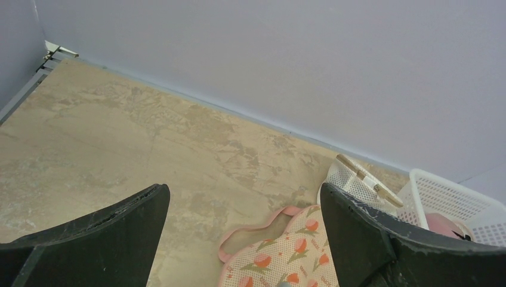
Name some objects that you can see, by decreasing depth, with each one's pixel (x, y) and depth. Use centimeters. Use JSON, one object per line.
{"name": "white plastic basket", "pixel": [425, 192], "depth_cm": 64.8}
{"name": "pink pouch", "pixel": [437, 223], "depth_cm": 59.0}
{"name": "white plastic basket", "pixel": [345, 173], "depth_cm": 51.5}
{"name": "pink pouch", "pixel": [302, 256], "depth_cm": 43.0}

